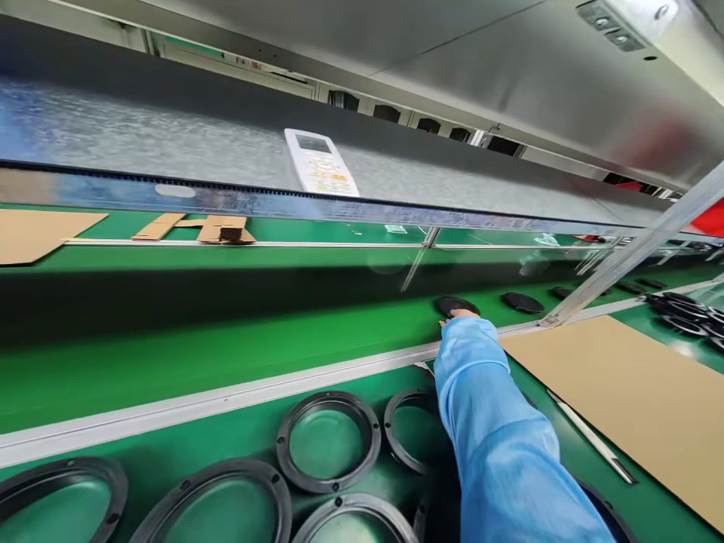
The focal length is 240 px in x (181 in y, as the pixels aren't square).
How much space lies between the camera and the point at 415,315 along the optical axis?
26.23 inches

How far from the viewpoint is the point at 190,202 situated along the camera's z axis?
0.563ft

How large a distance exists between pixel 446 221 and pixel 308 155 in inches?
6.63

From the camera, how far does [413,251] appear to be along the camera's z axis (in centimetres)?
121.9

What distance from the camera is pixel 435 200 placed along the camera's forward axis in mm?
311

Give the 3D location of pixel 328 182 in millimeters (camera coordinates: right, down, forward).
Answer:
(-29, -103, 210)

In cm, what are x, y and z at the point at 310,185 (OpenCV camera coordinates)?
(-4.3, -9.7, 20.6)

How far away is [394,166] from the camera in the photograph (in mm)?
328

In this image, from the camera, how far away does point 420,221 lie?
25.0 centimetres

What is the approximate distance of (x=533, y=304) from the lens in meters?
0.747

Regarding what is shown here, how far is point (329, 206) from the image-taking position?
0.670ft

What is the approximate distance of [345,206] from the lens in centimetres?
20.9

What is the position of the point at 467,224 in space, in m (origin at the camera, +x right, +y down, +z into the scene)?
(0.126, -0.075, 0.280)
